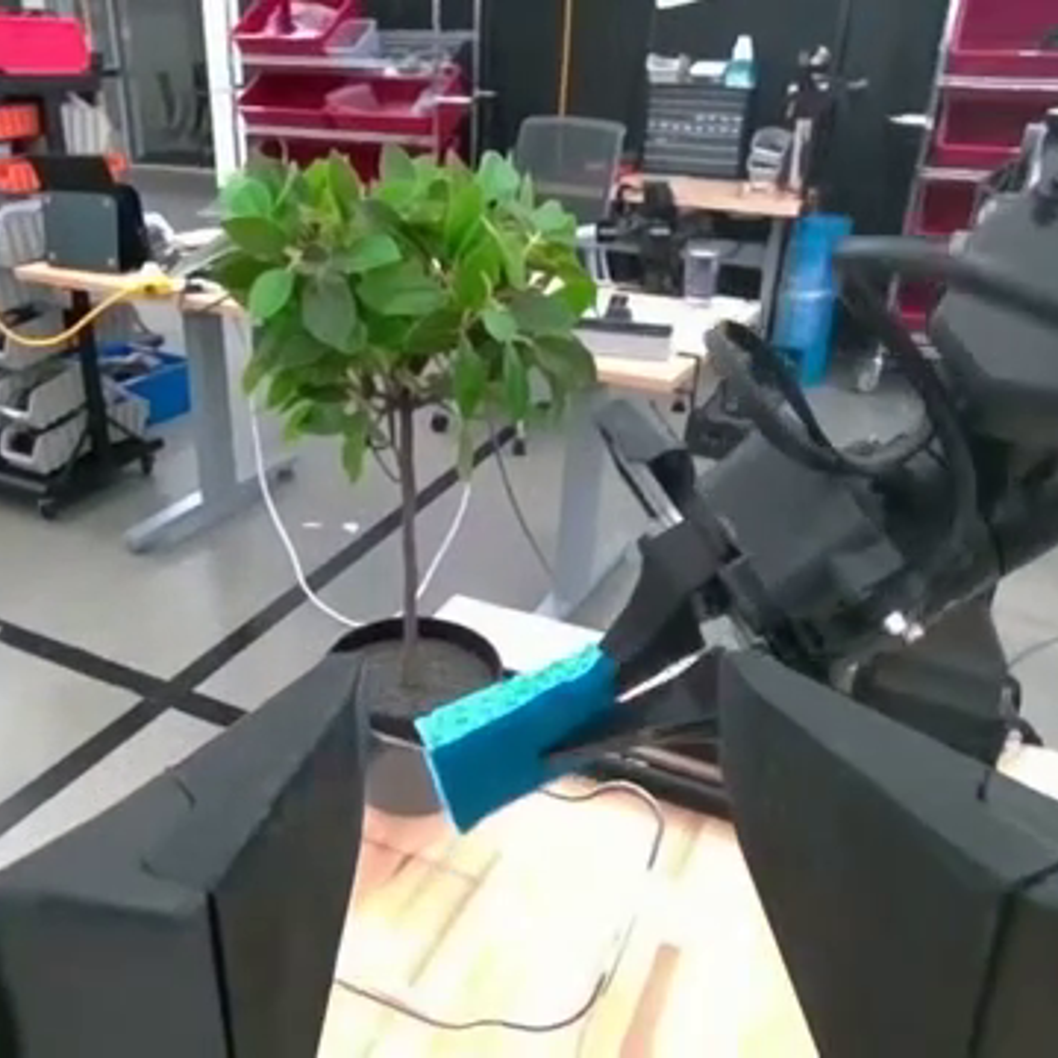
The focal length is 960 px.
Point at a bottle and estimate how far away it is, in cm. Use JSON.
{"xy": [739, 72], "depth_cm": 449.0}
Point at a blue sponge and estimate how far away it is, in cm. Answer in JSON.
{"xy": [492, 733], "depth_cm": 30.4}
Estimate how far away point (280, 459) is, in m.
3.312
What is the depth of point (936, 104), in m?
4.160
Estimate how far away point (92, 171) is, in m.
2.447
